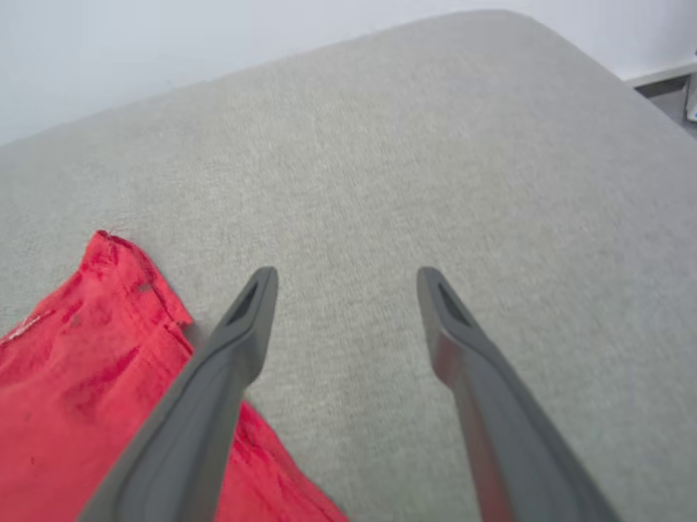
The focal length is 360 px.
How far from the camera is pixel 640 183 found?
0.216 m

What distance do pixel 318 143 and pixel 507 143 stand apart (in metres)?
0.136

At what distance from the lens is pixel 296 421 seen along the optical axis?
16.9 cm

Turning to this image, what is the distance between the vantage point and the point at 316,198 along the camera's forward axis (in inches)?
9.38

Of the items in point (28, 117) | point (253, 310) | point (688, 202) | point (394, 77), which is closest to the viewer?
point (253, 310)

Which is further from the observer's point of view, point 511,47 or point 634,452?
point 511,47

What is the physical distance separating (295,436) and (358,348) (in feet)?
0.167

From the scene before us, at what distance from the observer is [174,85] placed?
526mm

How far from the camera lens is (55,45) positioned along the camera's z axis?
0.455 meters

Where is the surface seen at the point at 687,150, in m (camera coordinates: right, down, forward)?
(0.221, -0.072, 0.225)

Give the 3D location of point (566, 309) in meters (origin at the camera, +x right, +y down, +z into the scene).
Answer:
(0.111, 0.024, 0.181)

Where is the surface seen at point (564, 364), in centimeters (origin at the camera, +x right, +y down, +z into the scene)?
(10.2, 4.9, 16.8)

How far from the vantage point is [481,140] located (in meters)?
0.250

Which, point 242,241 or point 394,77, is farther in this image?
point 394,77

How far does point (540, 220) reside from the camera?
0.208 metres

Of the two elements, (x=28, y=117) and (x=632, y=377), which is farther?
(x=28, y=117)

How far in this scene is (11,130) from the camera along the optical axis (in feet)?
1.722

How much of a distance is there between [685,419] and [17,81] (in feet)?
2.542

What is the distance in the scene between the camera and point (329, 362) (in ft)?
0.591

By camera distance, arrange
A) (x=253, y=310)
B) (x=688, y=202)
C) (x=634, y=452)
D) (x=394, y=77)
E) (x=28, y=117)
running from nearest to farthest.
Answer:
(x=253, y=310) → (x=634, y=452) → (x=688, y=202) → (x=394, y=77) → (x=28, y=117)

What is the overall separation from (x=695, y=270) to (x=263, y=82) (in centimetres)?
36.6

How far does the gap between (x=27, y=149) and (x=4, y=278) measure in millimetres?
207

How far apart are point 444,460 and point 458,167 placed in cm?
17.4
